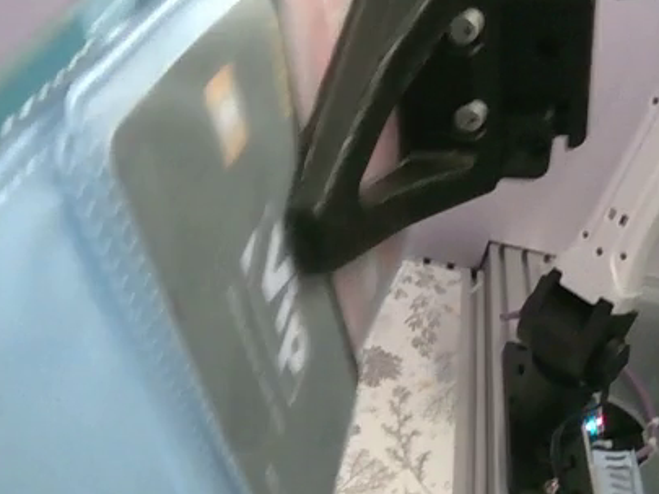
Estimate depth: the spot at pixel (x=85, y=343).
Approx. 65 millimetres
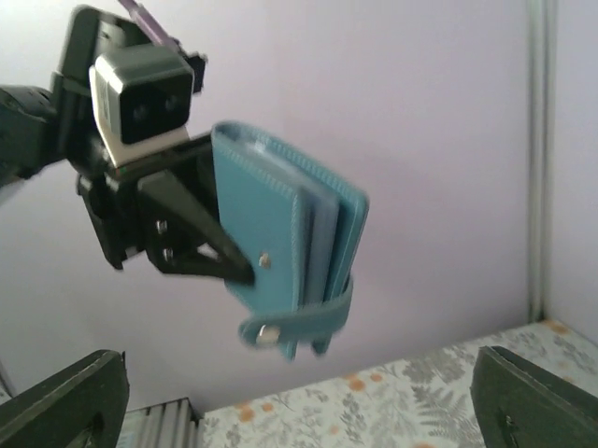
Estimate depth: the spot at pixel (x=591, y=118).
Approx. 616 millimetres
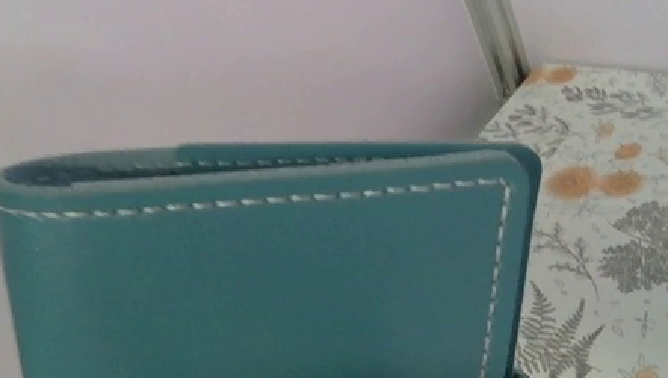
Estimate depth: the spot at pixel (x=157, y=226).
Approx. 80 millimetres
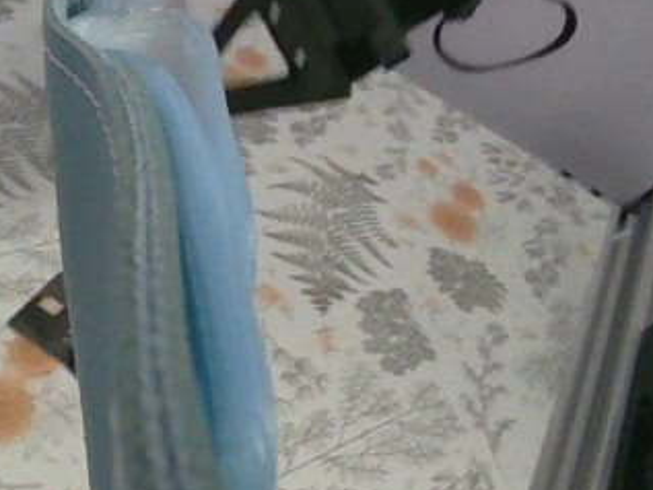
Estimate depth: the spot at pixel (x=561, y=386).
Approx. 615 millimetres
